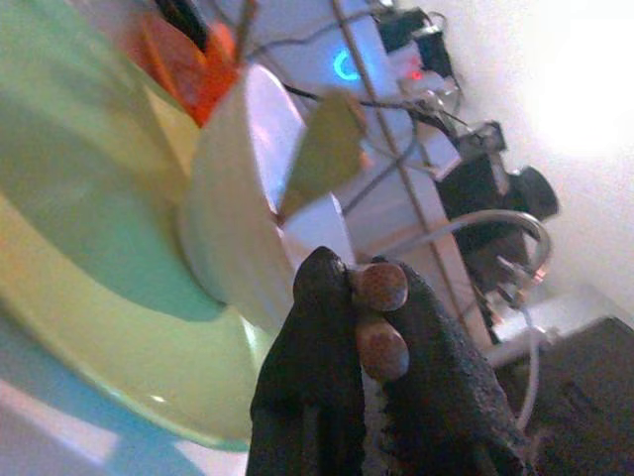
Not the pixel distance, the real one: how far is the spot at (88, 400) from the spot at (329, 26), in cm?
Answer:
52.6 centimeters.
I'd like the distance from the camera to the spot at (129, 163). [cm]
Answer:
19.1 centimeters.
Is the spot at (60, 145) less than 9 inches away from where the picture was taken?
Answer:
Yes.
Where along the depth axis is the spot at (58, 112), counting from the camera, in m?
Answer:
0.157 meters.
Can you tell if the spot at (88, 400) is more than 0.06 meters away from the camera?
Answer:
Yes.
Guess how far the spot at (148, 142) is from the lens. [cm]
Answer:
21.8 centimeters.
